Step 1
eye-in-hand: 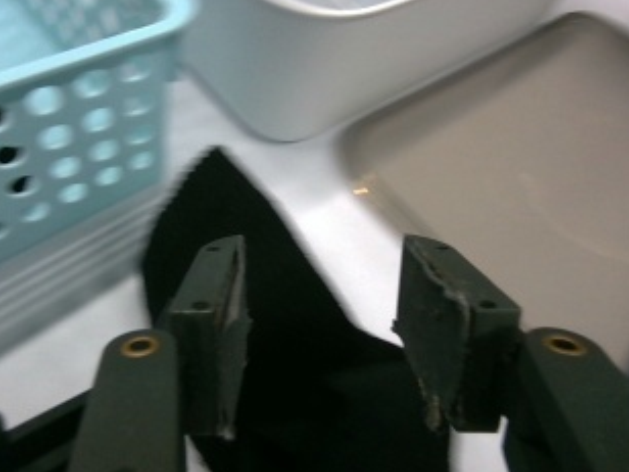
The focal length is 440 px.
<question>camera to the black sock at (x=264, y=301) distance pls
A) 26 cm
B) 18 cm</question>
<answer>B)</answer>
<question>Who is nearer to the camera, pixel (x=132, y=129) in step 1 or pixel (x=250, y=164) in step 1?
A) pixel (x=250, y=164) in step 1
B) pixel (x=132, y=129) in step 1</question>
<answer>B)</answer>
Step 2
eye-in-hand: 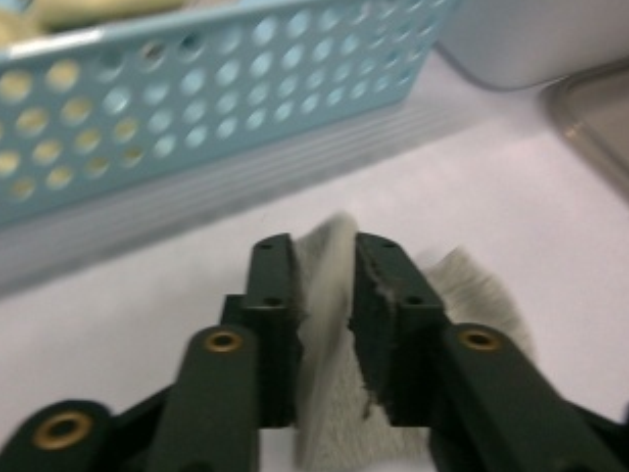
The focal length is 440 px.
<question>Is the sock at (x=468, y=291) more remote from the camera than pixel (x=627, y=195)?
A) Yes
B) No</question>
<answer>B)</answer>
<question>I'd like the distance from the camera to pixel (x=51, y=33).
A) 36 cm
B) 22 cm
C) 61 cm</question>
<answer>B)</answer>
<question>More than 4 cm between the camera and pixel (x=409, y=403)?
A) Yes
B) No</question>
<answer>A)</answer>
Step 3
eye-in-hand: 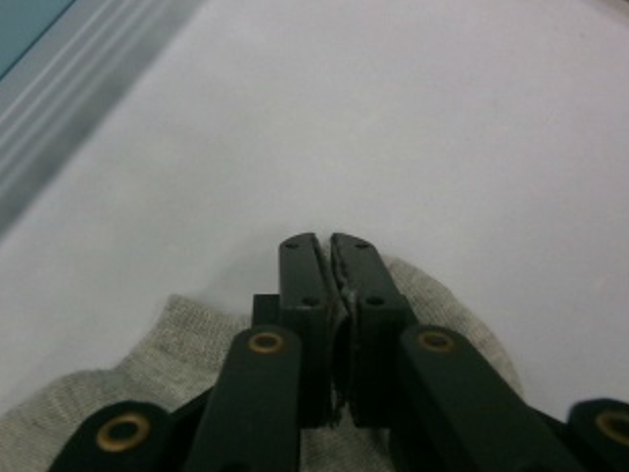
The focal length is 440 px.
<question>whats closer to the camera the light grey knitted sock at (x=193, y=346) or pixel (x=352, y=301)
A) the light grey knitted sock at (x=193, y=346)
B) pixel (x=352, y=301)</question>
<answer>B)</answer>
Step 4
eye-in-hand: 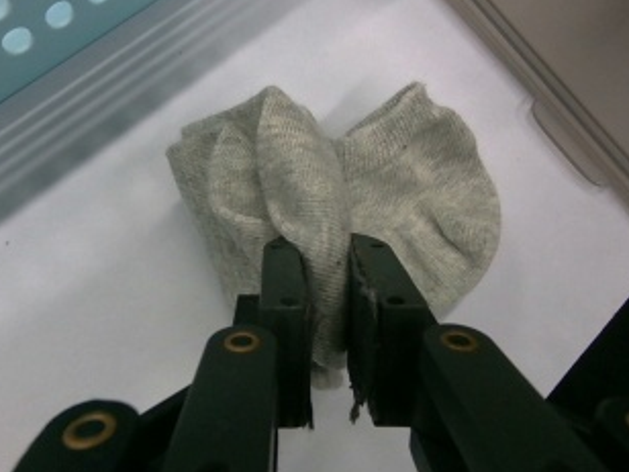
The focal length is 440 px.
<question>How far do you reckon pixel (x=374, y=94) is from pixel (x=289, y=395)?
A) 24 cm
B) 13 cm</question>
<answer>B)</answer>
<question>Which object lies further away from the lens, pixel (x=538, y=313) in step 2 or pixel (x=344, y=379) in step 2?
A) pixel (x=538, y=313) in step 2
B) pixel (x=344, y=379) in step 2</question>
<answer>A)</answer>
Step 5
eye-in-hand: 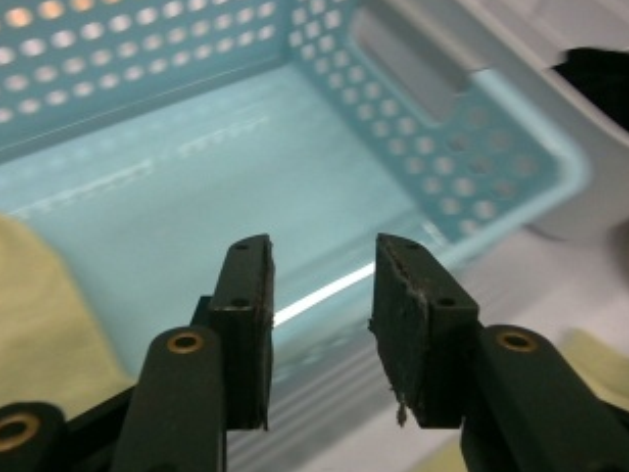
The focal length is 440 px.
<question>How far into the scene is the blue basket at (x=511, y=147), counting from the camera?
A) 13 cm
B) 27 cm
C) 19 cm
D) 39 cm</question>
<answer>C)</answer>
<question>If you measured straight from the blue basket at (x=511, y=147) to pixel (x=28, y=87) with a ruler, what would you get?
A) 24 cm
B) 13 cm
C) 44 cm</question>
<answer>A)</answer>
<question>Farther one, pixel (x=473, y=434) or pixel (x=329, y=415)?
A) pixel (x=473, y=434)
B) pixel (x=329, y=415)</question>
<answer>B)</answer>
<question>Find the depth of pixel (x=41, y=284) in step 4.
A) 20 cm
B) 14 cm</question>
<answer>B)</answer>
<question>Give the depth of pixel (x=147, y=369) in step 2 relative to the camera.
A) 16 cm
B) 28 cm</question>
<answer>A)</answer>
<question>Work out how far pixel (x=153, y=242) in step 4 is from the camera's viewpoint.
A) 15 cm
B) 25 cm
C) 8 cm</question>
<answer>A)</answer>
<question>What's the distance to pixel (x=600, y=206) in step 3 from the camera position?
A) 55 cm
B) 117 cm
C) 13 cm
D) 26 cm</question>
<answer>C)</answer>
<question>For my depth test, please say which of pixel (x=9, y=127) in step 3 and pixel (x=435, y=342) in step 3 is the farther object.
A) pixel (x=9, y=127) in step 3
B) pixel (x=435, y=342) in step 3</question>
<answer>A)</answer>
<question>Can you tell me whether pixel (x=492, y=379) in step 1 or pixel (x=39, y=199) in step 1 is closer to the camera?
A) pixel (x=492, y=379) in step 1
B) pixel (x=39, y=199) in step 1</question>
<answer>A)</answer>
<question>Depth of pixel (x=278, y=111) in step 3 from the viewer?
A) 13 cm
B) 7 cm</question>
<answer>A)</answer>
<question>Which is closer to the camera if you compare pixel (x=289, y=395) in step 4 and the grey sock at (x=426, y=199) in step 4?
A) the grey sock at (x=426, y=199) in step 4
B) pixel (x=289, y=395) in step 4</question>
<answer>B)</answer>
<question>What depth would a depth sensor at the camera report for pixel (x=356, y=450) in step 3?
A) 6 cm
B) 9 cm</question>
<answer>B)</answer>
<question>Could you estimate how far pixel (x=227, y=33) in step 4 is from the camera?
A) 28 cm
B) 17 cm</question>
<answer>B)</answer>
